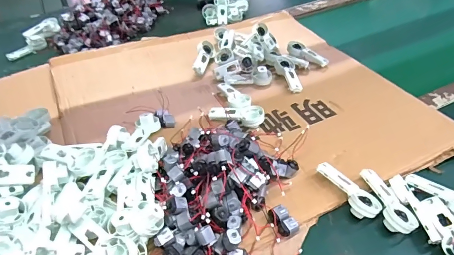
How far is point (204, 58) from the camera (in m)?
0.71
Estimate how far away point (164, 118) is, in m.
0.57
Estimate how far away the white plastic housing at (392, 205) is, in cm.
45.9
